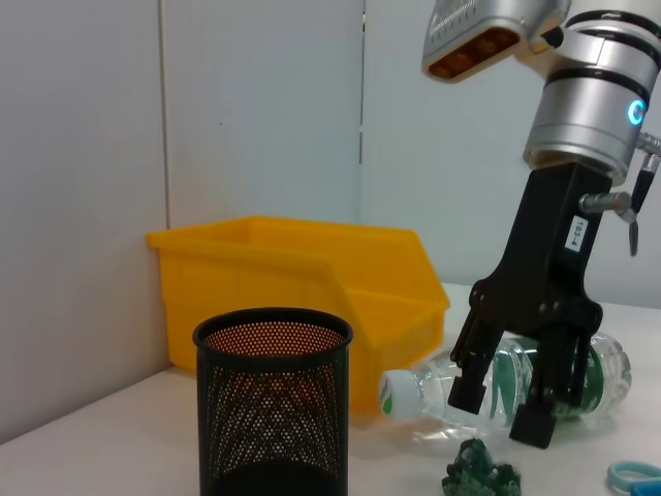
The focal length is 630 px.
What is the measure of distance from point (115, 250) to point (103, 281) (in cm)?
2.6

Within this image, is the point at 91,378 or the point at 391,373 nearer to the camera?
the point at 391,373

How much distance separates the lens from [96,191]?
1.572ft

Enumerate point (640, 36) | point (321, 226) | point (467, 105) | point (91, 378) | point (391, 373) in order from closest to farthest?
1. point (640, 36)
2. point (391, 373)
3. point (91, 378)
4. point (321, 226)
5. point (467, 105)

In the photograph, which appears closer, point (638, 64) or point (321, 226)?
point (638, 64)

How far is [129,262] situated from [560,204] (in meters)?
0.344

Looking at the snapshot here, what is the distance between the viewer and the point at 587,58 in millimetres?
310

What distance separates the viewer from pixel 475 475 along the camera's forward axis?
0.341 m

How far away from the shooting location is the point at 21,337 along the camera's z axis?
436mm

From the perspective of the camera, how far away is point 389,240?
559 millimetres

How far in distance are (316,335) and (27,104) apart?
9.77 inches

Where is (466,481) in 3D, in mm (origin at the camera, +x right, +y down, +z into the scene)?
(77, 125, 342)

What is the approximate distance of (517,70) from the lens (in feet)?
2.609

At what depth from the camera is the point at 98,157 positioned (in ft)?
1.568

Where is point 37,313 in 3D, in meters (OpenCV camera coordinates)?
(-0.200, 0.044, 0.446)

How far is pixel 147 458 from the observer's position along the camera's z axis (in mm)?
407

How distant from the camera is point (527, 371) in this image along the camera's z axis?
42.8 cm

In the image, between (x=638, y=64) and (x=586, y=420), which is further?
(x=586, y=420)

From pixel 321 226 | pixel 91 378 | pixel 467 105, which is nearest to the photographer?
pixel 91 378

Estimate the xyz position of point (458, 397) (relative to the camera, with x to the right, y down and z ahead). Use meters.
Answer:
(0.076, 0.083, 0.356)

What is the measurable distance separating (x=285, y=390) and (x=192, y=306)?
0.249m

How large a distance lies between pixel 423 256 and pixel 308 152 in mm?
277

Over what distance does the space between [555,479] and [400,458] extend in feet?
0.306
